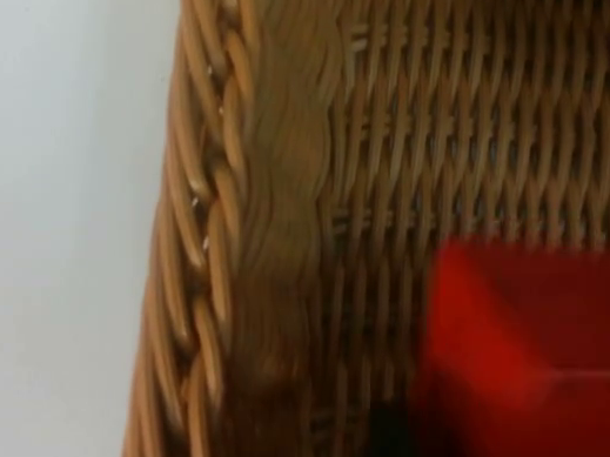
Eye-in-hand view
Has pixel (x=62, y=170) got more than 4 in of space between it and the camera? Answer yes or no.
Yes.
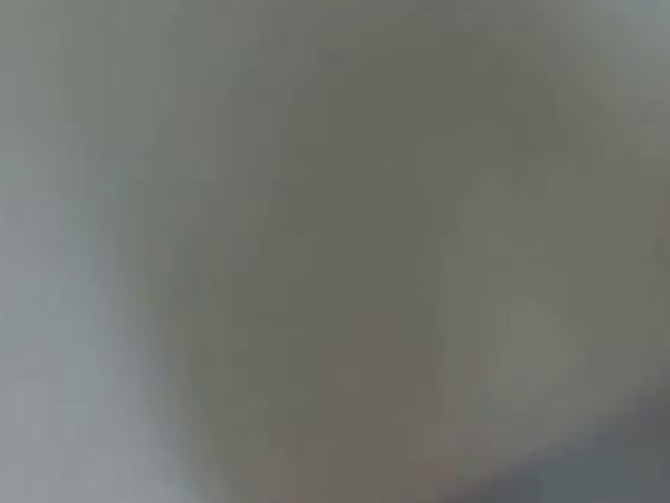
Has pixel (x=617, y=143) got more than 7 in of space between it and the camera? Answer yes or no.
No.
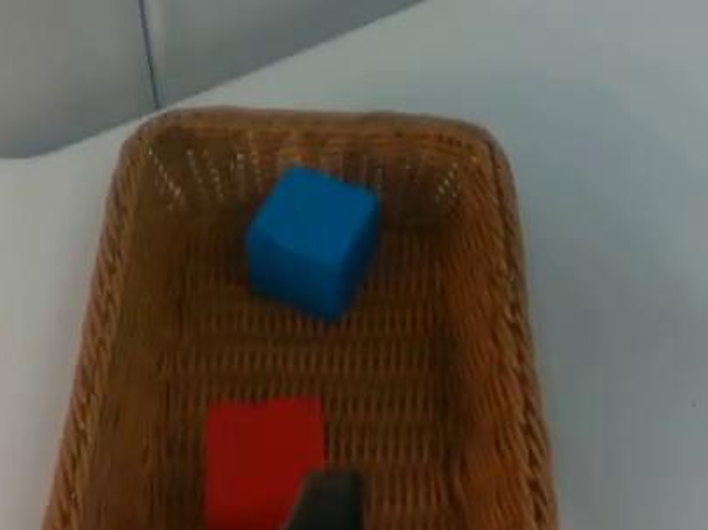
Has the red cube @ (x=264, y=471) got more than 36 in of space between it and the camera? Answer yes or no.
No.
